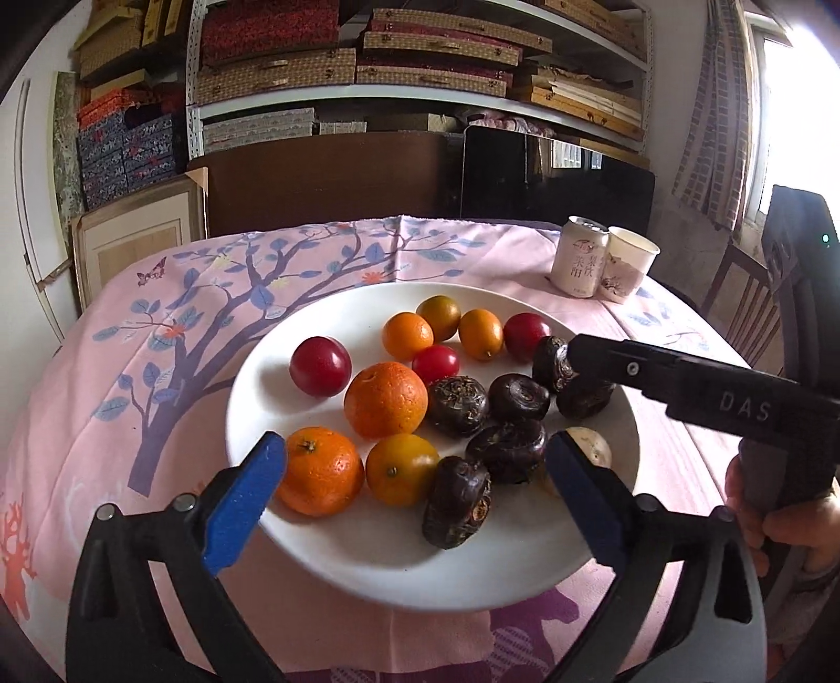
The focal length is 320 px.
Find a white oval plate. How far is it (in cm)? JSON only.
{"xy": [371, 551], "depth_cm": 12.8}
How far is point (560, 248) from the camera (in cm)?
34.9
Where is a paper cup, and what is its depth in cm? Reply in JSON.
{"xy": [631, 255], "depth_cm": 30.9}
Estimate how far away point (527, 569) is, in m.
0.11
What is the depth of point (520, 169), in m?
0.95
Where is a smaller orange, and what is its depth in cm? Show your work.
Location: (407, 333)
Endpoints: (386, 350), (425, 321)
Apparent span = sqrt((425 - 386)^2 + (350 - 321)^2) = 49 px
True span: about 3.5 cm
Depth = focal length * true span / apparent span = 320 * 3.5 / 49 = 22.9 cm
